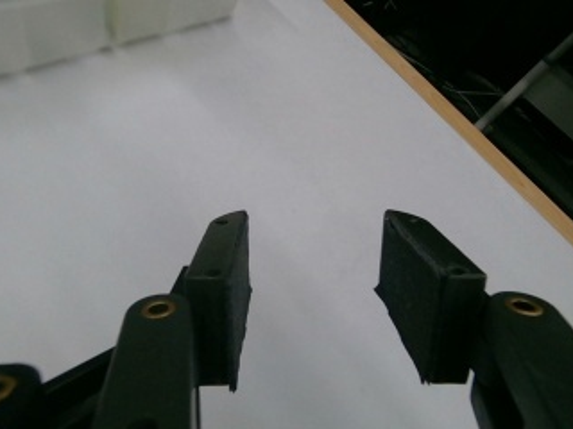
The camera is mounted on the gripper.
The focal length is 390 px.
What is the depth value of point (478,233) in centimetres? Number only.
Answer: 31.2
Point (54,138) — depth in centimetres? Number only.
Answer: 22.1
Let me know whether point (83,99) is farther from the camera than 10 cm. (yes/no)
Answer: yes
camera to point (339,283) distance pls
In centimetres, please. Number only.
Answer: 24.0
